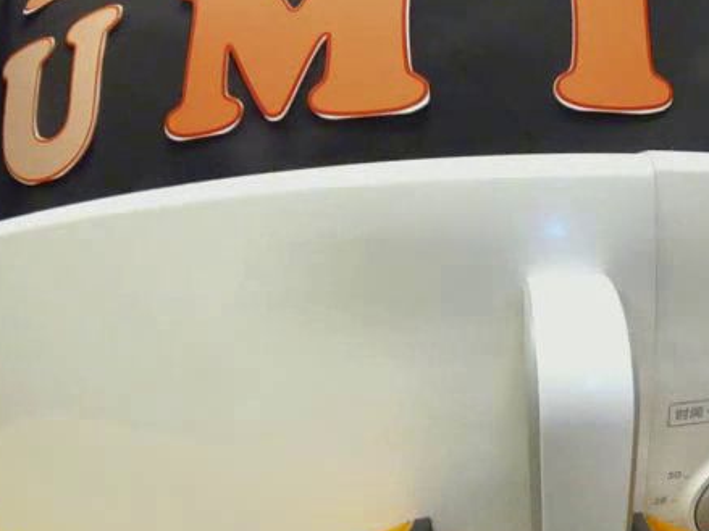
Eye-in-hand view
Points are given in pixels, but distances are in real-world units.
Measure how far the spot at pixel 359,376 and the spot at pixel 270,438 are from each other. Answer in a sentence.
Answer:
The straight-line distance between the spot at pixel 359,376 and the spot at pixel 270,438 is 3.7 cm.
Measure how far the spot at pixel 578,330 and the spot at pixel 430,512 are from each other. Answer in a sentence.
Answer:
The straight-line distance between the spot at pixel 578,330 and the spot at pixel 430,512 is 7.8 cm.
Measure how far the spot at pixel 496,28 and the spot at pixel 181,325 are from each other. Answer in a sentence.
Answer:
The straight-line distance between the spot at pixel 496,28 and the spot at pixel 181,325 is 62.3 cm.
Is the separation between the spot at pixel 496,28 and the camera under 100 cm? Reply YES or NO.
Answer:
YES
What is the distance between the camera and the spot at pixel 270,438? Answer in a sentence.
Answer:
The camera's distance to the spot at pixel 270,438 comes out to 14.3 cm.
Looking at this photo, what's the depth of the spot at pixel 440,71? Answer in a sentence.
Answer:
In this image, the depth of the spot at pixel 440,71 is roughly 61.8 cm.
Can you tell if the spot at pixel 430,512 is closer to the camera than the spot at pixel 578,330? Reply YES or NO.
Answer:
NO
